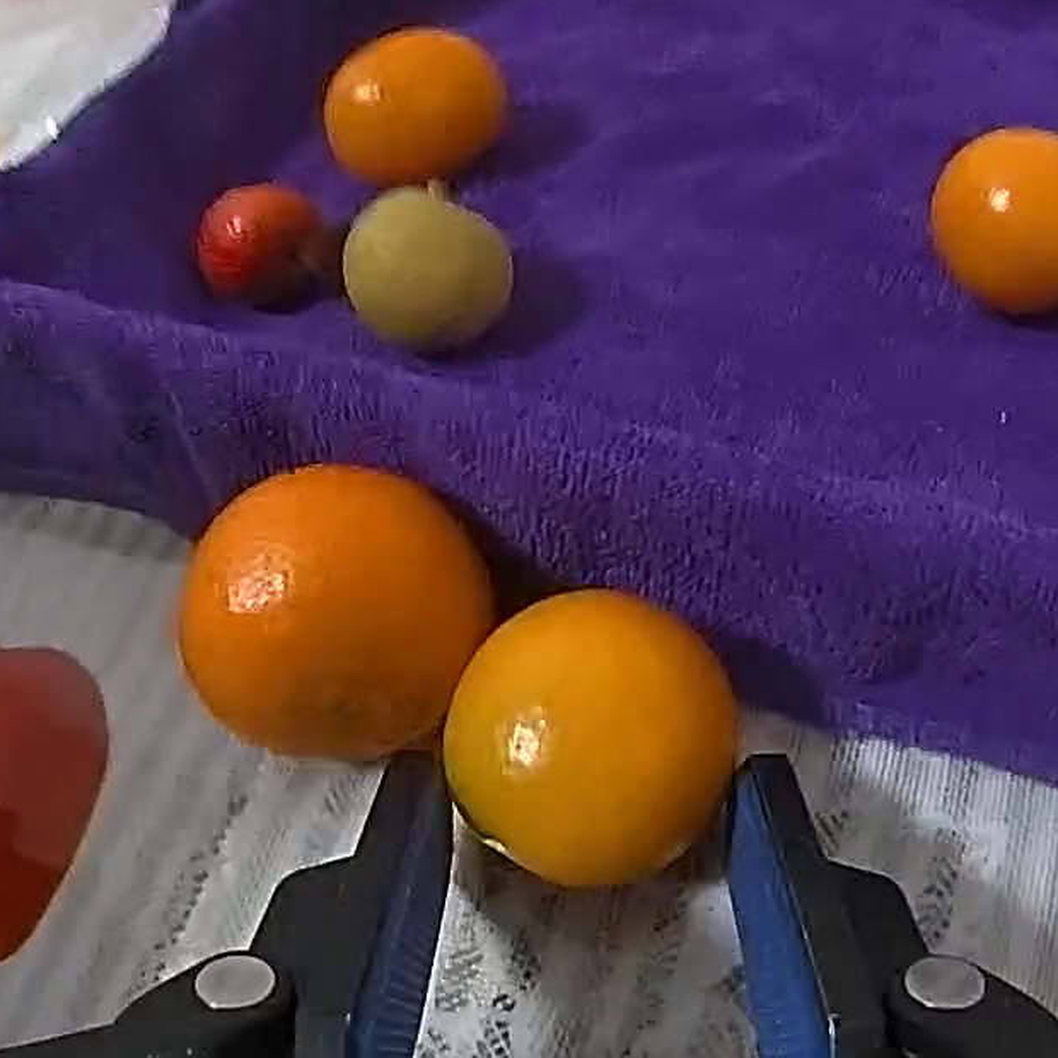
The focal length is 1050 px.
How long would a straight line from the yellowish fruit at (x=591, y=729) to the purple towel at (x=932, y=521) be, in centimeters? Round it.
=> 4 cm.
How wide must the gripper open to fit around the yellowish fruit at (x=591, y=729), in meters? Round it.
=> 0.03 m.
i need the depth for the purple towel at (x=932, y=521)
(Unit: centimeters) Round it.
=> 11 cm.
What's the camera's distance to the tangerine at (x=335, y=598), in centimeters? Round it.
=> 11 cm.
